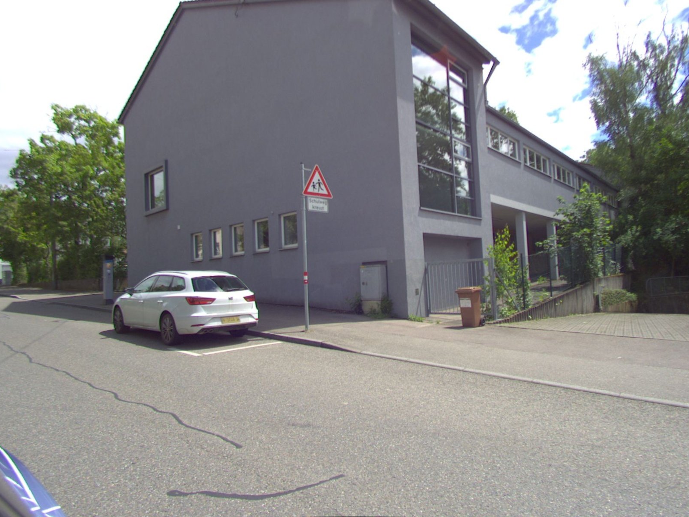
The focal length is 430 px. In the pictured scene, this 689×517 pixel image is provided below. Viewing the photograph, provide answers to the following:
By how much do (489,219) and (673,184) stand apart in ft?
52.2

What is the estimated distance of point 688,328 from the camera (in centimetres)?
936

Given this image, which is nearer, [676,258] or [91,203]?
[676,258]

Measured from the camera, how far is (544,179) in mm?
21390

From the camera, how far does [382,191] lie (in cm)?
1210

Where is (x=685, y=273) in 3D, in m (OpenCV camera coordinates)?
(21.47, 0.94, 26.41)

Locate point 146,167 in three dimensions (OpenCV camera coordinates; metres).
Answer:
(-10.35, -4.62, 22.84)

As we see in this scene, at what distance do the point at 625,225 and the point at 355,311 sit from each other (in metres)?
19.7

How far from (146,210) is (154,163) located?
93.6 inches

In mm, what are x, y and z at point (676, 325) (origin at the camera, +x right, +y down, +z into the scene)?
(7942, 1566, 10035)

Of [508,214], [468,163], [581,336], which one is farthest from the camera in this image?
[508,214]

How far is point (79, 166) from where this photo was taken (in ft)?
102

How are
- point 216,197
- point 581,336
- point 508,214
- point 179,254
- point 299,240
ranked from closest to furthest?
1. point 581,336
2. point 299,240
3. point 216,197
4. point 179,254
5. point 508,214

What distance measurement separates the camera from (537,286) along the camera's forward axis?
1327cm

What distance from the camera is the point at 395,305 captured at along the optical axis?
462 inches

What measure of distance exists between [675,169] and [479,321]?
23.4 meters

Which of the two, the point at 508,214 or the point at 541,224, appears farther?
the point at 541,224

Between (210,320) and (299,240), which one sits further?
(299,240)

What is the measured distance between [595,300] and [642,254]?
7.01 m

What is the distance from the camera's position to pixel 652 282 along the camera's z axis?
918 inches

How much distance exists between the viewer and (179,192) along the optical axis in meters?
20.3

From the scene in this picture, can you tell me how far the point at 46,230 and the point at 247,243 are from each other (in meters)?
27.6

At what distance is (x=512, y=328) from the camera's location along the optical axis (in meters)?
9.14
